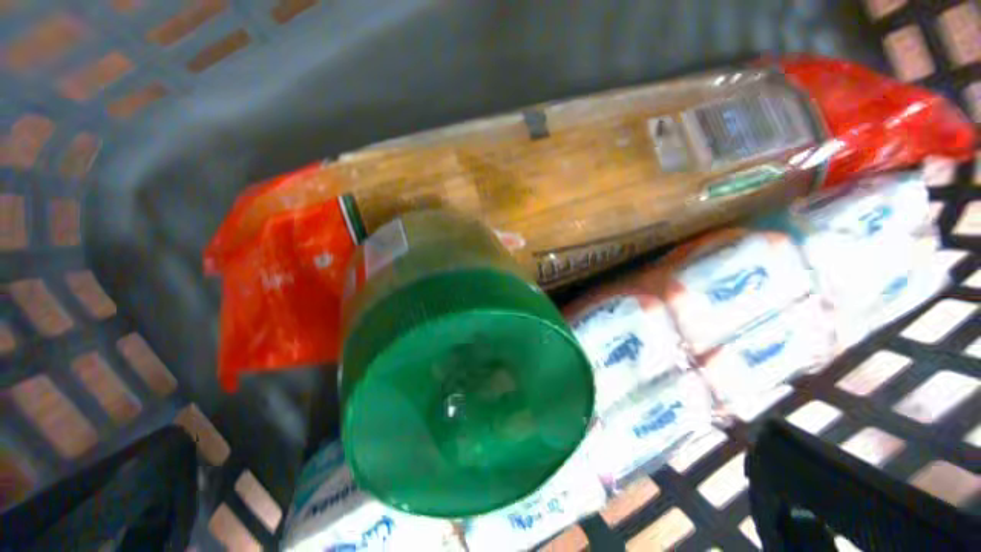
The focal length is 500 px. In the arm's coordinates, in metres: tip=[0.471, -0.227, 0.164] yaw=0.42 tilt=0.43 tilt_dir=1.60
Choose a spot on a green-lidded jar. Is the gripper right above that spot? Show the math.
Green-lidded jar: at (459, 382)
Spot straight below the gripper: (479, 435)
Offset right in the picture ≈ -0.005 m
Offset up in the picture ≈ 0.012 m
Picture right, in the arm's axes = (cos(yaw), sin(yaw)) = (cos(0.42), sin(0.42)) = (0.913, 0.408)
Picture up, in the arm's axes = (-sin(yaw), cos(yaw)) = (-0.408, 0.913)
Move = offset right × picture right + offset up × picture up = -0.005 × (0.913, 0.408) + 0.012 × (-0.408, 0.913) = (-0.009, 0.009) m
Goal = tip + move = (0.471, -0.227) + (-0.009, 0.009) = (0.462, -0.218) m
Distance to move = √((-0.009)² + 0.009²) = 0.013 m
Lined up (within 0.02 m)? 0.013 < 0.02, so yes
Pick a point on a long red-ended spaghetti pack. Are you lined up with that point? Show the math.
Long red-ended spaghetti pack: at (583, 154)
Spot straight below the gripper: (479, 435)
Offset right in the picture ≈ 0.051 m
Offset up in the picture ≈ 0.076 m
Picture right, in the arm's axes = (cos(yaw), sin(yaw)) = (cos(0.42), sin(0.42)) = (0.913, 0.408)
Picture up, in the arm's axes = (-sin(yaw), cos(yaw)) = (-0.408, 0.913)
Move = offset right × picture right + offset up × picture up = 0.051 × (0.913, 0.408) + 0.076 × (-0.408, 0.913) = (0.016, 0.090) m
Goal = tip + move = (0.471, -0.227) + (0.016, 0.090) = (0.487, -0.137) m
Distance to move = √(0.016² + 0.090²) = 0.091 m
Lined up (within 0.02 m)? 0.091 ≥ 0.02, so no
